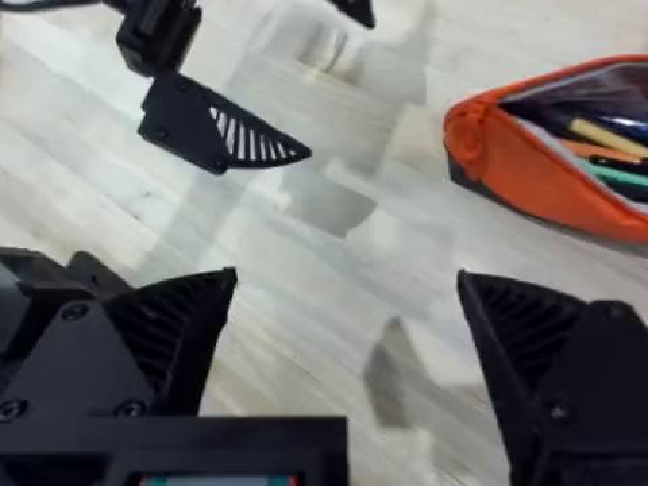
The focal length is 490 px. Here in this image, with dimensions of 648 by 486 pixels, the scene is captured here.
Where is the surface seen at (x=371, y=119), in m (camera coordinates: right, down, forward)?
(0.045, -0.117, 0.462)

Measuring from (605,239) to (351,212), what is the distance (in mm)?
209

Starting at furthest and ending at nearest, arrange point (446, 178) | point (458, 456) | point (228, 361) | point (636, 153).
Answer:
point (228, 361), point (446, 178), point (458, 456), point (636, 153)

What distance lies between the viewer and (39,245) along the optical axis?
0.580 m

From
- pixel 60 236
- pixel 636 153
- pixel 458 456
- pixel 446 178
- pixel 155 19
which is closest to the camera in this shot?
pixel 155 19

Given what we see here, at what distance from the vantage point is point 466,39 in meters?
0.442

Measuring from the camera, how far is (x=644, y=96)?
1.106 ft

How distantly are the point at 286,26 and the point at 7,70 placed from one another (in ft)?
1.314

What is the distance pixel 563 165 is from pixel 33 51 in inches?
25.89

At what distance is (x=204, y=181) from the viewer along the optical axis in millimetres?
517

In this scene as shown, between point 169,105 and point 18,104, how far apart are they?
1.561 feet

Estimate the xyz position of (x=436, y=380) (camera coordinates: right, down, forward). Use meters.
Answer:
(0.092, 0.112, 0.401)

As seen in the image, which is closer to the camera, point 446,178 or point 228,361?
point 446,178

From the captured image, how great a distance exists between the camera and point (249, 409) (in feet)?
1.498

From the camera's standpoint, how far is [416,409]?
1.322 ft

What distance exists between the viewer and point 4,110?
644mm

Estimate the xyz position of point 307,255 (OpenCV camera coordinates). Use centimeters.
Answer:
(-1.5, 1.2, 46.2)

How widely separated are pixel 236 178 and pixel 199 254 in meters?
0.085

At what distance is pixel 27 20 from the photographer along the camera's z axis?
0.662m

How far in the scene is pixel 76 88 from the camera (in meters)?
0.607

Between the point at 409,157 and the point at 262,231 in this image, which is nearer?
the point at 409,157

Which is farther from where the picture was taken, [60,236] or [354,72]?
[60,236]

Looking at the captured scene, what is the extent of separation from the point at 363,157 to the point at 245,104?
0.148 m
